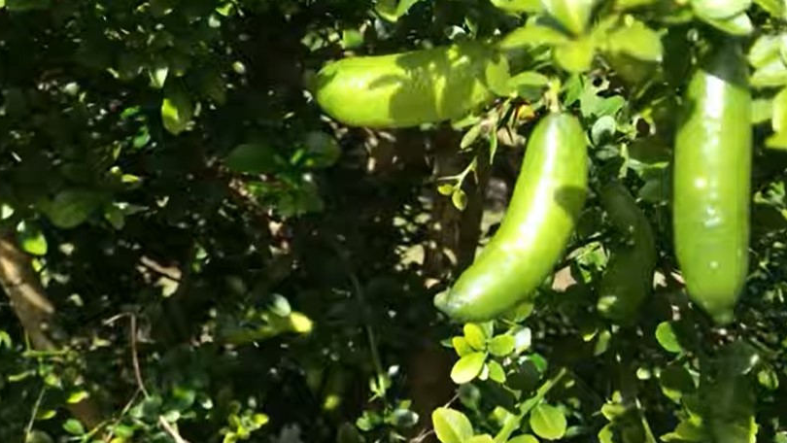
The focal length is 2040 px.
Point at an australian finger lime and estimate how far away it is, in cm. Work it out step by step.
Location: (714, 182)
Edges: (711, 317), (717, 44)
Apparent size = √((717 − 711)² + (317 − 44)²) = 273 px
Physical size ≈ 6.7 cm
Distance from the camera = focal length × physical size / apparent size = 2040 × 6.7 / 273 = 50.1 cm
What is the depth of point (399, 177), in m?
0.930
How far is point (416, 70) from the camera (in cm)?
55.9
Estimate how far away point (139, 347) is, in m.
0.838
